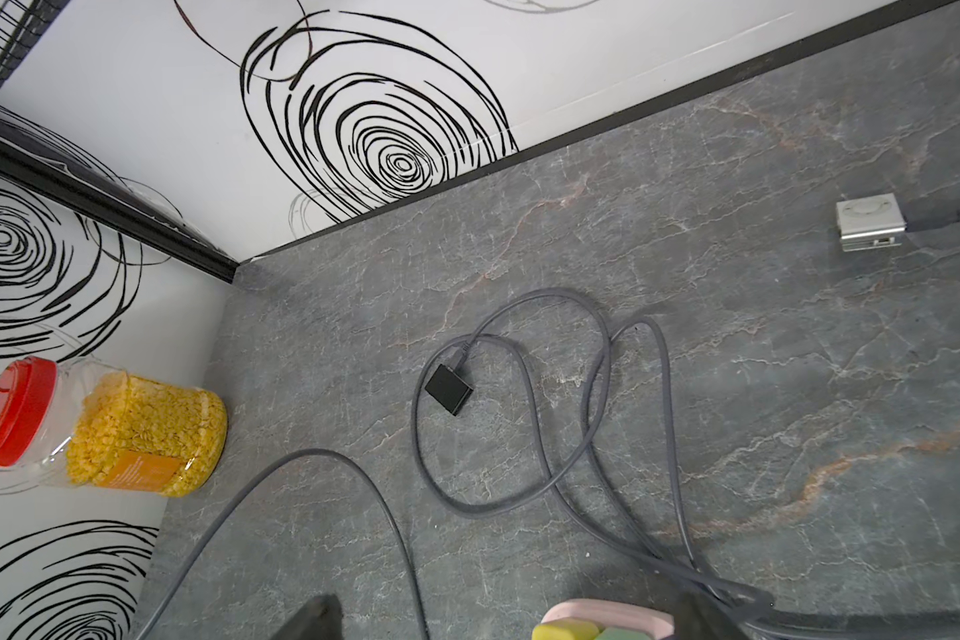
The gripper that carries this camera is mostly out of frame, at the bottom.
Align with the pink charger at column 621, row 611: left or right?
right
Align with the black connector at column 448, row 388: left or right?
left
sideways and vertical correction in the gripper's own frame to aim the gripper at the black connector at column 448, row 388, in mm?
left: 57 mm, down: 110 mm
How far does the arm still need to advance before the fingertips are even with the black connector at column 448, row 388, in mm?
about 287 mm
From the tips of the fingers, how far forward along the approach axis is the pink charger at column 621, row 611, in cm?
about 11.1 cm
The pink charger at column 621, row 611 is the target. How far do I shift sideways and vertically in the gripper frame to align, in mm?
right: 65 mm, down: 150 mm
